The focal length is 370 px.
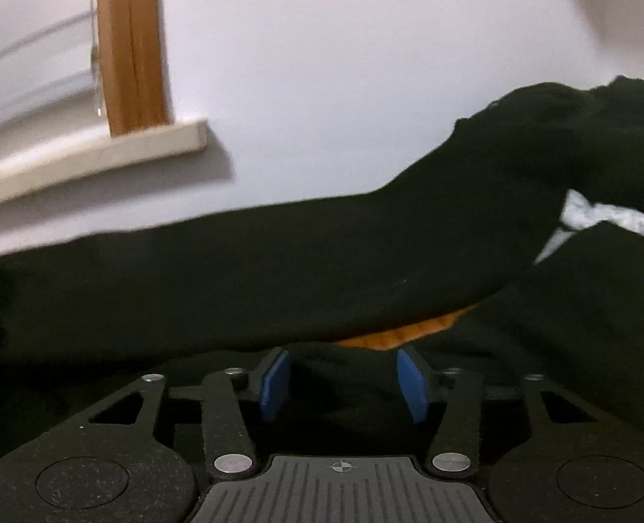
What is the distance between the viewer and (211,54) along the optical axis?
1.111 ft

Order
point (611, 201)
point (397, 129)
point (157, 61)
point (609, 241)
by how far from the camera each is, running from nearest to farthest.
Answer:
point (609, 241) → point (611, 201) → point (157, 61) → point (397, 129)

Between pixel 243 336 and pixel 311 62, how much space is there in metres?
0.302

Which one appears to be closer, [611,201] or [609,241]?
[609,241]

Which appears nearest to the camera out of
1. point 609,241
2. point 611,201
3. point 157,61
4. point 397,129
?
point 609,241

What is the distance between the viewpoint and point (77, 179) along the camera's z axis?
36.7 cm

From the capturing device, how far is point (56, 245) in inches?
13.74

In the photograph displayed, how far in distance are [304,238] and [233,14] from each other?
0.255 meters

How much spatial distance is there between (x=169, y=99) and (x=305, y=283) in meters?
0.262

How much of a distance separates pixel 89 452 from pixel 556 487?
0.084 metres

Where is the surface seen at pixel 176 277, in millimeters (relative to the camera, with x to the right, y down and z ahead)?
(-110, 12, 266)

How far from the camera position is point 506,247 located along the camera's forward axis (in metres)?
0.246

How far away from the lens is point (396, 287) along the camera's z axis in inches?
9.44

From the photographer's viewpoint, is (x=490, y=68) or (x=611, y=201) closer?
(x=611, y=201)

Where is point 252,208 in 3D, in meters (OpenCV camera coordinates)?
(-0.077, -0.059, 0.403)

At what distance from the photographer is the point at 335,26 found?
1.129 ft

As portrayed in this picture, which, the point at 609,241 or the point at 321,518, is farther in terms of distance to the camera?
the point at 609,241

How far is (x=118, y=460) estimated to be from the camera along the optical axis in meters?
0.053

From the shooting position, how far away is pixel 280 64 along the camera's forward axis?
0.356 meters

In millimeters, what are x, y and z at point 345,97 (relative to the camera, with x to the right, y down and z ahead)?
(24, -180, 381)

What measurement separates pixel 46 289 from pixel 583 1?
731 millimetres

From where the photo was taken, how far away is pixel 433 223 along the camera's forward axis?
304 millimetres

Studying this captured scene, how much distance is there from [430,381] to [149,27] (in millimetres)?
399
